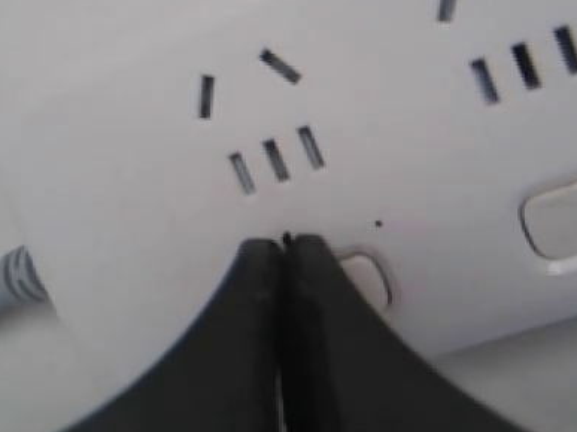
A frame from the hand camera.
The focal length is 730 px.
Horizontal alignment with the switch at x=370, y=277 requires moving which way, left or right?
right
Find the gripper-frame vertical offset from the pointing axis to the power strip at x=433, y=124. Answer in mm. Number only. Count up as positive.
+30
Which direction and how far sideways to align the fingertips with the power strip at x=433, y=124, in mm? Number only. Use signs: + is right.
+23
